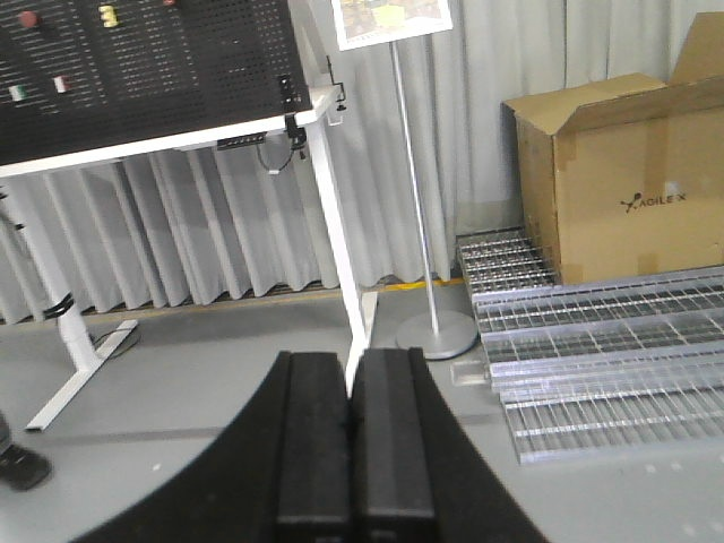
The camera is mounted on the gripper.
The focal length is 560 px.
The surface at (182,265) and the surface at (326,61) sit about 4ft from each other.
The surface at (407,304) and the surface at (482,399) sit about 2ft from each other.
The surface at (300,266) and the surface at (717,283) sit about 5ft from each other.
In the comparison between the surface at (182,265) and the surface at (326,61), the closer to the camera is the surface at (326,61).
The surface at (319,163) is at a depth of 5ft.
